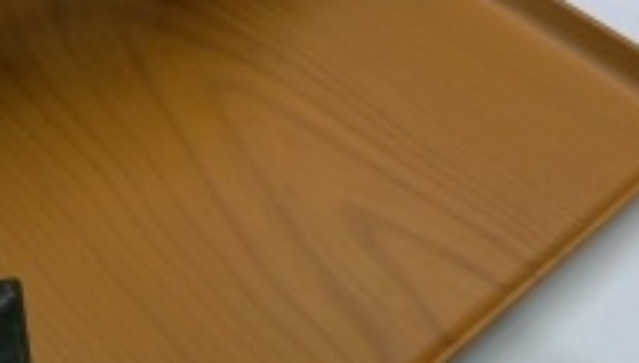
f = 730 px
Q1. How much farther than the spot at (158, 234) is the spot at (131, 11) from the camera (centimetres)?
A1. 7.2

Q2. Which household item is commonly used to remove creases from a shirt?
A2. A clothes iron

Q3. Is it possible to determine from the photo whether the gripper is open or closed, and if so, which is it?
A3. The state of the gripper cannot be determined from this photo.

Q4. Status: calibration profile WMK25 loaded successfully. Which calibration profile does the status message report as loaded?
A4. Profile WMK25

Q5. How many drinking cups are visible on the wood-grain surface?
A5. There are no drinking cups visible on the surface.

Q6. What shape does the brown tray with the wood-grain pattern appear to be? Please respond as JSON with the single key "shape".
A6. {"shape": "rectangular"}

